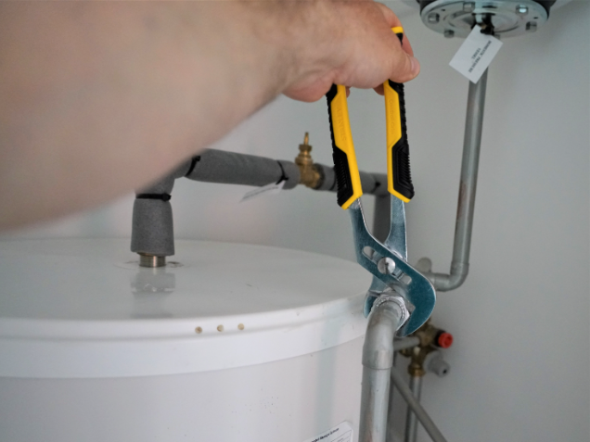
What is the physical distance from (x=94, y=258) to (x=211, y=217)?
34 cm

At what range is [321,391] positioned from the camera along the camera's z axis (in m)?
0.38

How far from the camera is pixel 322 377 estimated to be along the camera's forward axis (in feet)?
1.25

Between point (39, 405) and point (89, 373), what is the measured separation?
0.14 ft

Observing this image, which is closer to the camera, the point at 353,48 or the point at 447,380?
the point at 353,48

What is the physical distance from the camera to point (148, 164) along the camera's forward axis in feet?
0.70

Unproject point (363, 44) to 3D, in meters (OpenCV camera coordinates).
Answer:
(0.05, -0.13, 0.34)

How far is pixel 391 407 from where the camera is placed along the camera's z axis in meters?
0.88

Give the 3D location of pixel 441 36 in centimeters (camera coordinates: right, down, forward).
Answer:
(26, -33, 81)

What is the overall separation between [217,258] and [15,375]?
12.3 inches

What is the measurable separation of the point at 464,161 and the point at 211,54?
1.73ft

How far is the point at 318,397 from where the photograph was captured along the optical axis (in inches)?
14.9

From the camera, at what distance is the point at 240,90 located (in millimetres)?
236

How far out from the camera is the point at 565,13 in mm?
631

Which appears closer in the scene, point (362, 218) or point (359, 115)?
point (362, 218)

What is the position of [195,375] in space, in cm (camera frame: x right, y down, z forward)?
(-7, 11, 32)

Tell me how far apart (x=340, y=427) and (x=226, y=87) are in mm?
319

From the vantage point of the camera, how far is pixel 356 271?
0.54 meters

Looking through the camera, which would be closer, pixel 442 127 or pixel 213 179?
pixel 213 179

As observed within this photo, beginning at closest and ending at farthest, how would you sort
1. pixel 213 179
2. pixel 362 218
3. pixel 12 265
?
pixel 362 218
pixel 12 265
pixel 213 179

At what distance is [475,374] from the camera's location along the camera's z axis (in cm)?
75

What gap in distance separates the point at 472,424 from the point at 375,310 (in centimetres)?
53

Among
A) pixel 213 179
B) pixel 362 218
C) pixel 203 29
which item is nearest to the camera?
pixel 203 29
